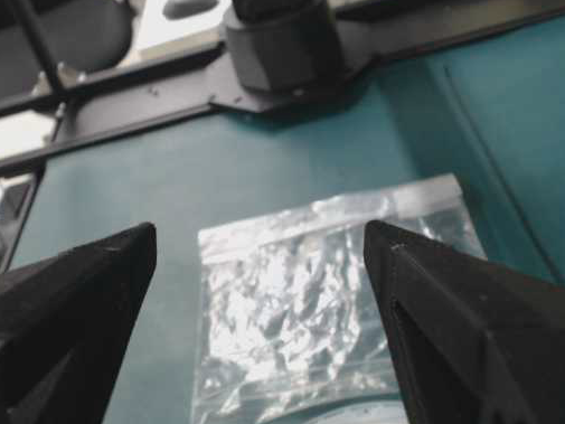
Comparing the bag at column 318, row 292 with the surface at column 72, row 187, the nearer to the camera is the bag at column 318, row 292.
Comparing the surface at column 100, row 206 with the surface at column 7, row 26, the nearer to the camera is the surface at column 100, row 206.
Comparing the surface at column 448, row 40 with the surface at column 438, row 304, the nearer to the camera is the surface at column 438, row 304.
